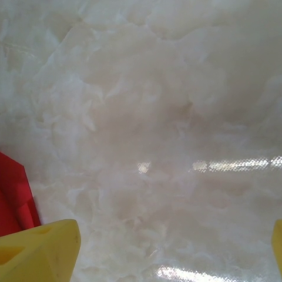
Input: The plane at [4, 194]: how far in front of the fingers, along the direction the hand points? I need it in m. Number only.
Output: 0.13
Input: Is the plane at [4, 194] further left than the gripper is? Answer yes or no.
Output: yes
